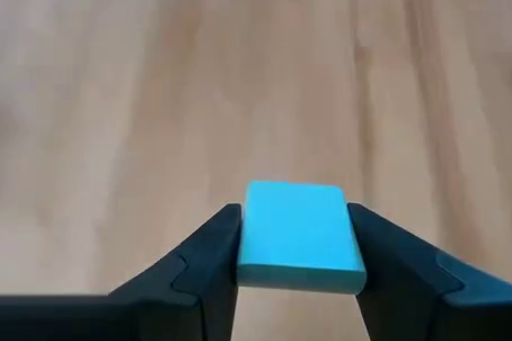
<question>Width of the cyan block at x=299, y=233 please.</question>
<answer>2.8cm</answer>
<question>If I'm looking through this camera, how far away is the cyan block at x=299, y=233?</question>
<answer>9.1cm</answer>
